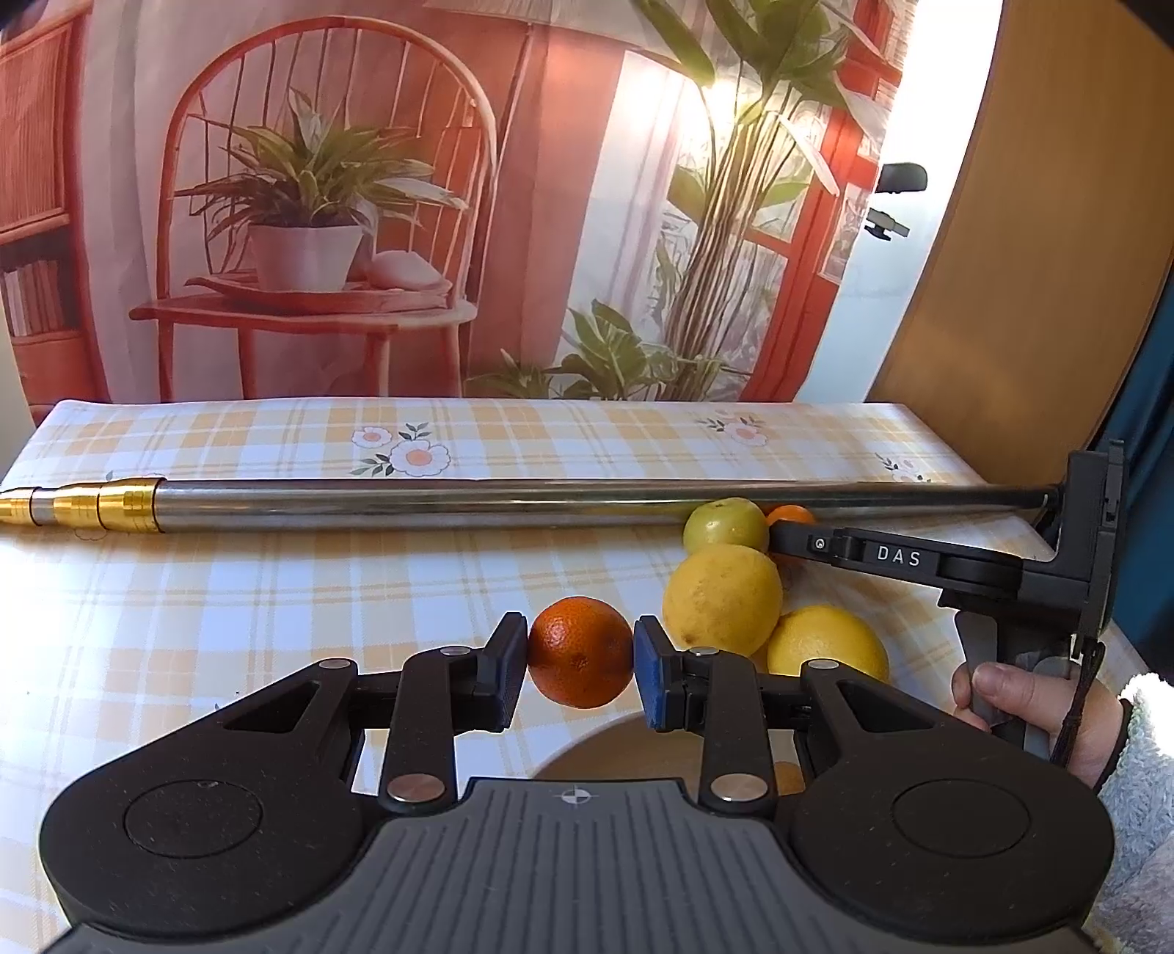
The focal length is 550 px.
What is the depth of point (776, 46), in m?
0.45
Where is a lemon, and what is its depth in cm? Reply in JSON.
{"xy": [723, 597], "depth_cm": 23.3}
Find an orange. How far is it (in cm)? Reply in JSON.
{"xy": [580, 643], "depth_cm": 13.8}
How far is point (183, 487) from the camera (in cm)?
23.4
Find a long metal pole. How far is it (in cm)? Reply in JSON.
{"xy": [140, 505], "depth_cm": 22.2}
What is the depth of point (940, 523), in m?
0.40
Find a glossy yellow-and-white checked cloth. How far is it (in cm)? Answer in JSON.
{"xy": [128, 637], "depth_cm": 18.8}
